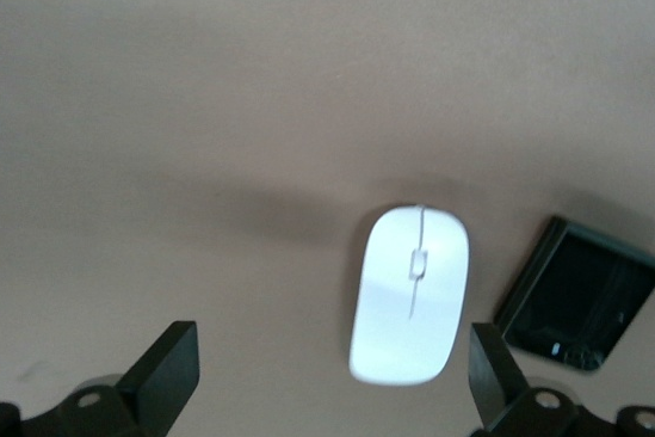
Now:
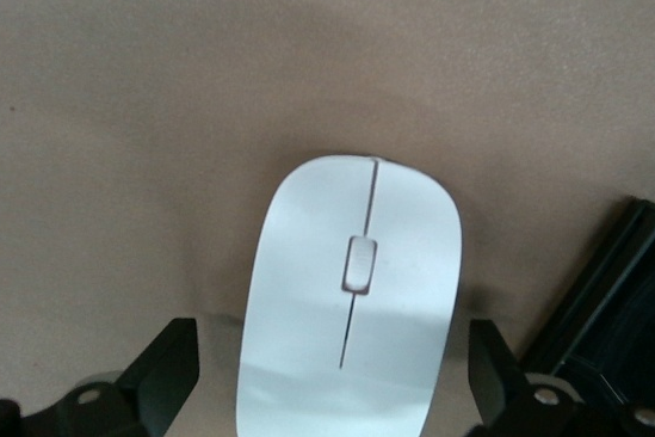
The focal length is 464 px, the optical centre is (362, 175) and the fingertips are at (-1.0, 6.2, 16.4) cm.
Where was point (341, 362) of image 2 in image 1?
[410, 316]
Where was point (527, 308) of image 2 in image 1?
[499, 282]
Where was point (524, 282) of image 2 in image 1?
[497, 267]
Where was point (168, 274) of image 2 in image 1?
[307, 281]
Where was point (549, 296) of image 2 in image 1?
[510, 274]
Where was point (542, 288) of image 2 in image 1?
[506, 270]
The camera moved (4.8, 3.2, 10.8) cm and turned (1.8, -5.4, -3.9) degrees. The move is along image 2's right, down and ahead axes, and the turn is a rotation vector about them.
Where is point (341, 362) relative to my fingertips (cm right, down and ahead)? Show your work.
Match in image 1: (410, 316)
Lens distortion: small
With the camera's turn undone = (410, 316) rotated by (-1.8, 5.4, 3.9) degrees = (445, 339)
Disparity in x = 445 - 341 = 104 px
Pixels from centre = 445 - 362 = 83 px
Depth = (focal length · move right - pixels from centre · move ahead) / disparity = (464 · 4.8 - 83 · 10.8) / 104 = (2227.2 - 896.4) / 104 = 1330.8 / 104 = 12.8 cm
Right of the camera = (x - centre x) · depth / focal length = (341 - 362) · 12.8 / 464 = -0.6 cm
Down from the camera = (y - centre y) · depth / focal length = (362 - 175) · 12.8 / 464 = 5.2 cm
Offset = (right, down, depth) - fingertips = (-0.6, 5.2, 12.8) - (-1.0, 6.2, 16.4) = (0.4, -1.0, -3.6) cm
Would closing now pinch that exact spot? maybe
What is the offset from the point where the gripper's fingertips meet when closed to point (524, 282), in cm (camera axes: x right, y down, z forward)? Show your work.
Match in image 1: (497, 267)
Lens distortion: small, but the point shifts too little to triangulate reliably
Depth ≈ 14.4 cm
Right of the camera = (x - centre x) · depth / focal length = (524 - 362) · 14.4 / 464 = 5.0 cm
Down from the camera = (y - centre y) · depth / focal length = (282 - 175) · 14.4 / 464 = 3.3 cm
Offset = (right, down, depth) - fingertips = (5.0, 3.3, 14.4) - (-1.0, 6.2, 16.4) = (6.0, -2.9, -2.0) cm
Would closing now pinch that exact spot? no
